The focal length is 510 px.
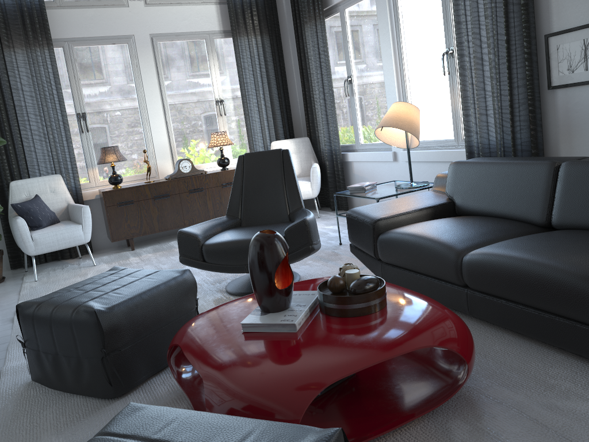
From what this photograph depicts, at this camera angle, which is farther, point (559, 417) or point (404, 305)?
point (404, 305)

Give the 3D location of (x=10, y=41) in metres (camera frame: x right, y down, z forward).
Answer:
(-2.57, -1.44, 4.61)

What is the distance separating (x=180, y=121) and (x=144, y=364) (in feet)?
12.2

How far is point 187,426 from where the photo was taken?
1072 millimetres

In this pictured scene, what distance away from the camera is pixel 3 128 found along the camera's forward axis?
4.63m

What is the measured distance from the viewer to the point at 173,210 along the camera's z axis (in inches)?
196

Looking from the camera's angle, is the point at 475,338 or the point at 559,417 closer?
the point at 559,417

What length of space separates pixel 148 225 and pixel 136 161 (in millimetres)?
798

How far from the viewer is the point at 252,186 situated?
3.47 metres

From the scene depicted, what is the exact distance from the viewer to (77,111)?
4982 millimetres

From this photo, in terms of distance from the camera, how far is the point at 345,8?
4944mm

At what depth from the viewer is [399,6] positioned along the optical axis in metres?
4.26

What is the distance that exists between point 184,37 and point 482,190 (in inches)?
149

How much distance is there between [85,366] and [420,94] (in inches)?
130

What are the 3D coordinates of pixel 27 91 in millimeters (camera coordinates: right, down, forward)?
(-2447, -995, 4667)

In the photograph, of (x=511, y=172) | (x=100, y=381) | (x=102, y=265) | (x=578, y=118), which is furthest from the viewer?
(x=102, y=265)

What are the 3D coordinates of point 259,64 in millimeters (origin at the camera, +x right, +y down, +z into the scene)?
(-386, -1505, 5653)

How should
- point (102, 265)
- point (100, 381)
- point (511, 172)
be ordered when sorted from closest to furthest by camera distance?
point (100, 381)
point (511, 172)
point (102, 265)

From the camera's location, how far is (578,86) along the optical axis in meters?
2.93

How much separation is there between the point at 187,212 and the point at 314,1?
2498 mm

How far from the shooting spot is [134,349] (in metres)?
2.06

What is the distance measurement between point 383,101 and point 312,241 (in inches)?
91.0

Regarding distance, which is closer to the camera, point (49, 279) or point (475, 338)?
point (475, 338)
